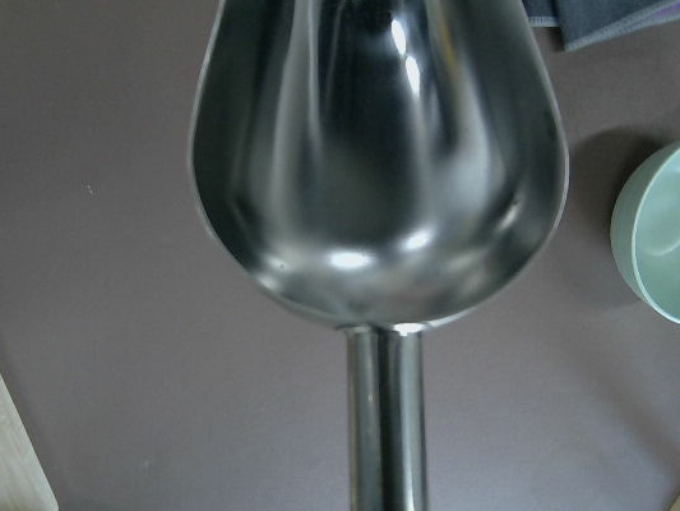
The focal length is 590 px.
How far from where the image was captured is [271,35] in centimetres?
11.3

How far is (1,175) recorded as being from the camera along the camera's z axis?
352 mm

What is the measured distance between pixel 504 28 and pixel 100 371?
0.350m

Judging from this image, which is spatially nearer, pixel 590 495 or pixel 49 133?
pixel 49 133

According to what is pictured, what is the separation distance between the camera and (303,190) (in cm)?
11.1

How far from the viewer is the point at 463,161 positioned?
0.113 m

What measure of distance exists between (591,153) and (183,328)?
312 millimetres

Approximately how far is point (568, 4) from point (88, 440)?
0.430 m

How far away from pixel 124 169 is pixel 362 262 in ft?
0.967

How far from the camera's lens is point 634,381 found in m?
0.473

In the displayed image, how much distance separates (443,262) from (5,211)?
0.330 metres

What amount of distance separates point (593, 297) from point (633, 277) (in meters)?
0.054

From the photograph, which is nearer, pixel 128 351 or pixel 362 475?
pixel 362 475

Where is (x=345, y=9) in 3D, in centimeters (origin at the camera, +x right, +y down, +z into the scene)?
(0.1, -4.4, 10.8)

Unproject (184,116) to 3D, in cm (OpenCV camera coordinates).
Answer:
(-9.6, -8.6, 36.7)

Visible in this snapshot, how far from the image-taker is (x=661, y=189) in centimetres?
42.5

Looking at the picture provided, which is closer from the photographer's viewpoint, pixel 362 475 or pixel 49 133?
pixel 362 475

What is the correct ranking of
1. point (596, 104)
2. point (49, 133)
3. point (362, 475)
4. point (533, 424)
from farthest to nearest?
point (533, 424) > point (596, 104) > point (49, 133) > point (362, 475)

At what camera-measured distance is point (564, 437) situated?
1.542ft

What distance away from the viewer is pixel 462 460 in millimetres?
455

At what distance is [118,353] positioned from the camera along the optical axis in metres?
0.386

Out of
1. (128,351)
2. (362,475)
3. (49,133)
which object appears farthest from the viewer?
(128,351)

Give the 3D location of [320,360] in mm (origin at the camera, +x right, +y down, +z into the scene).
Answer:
(-14, 75, 416)
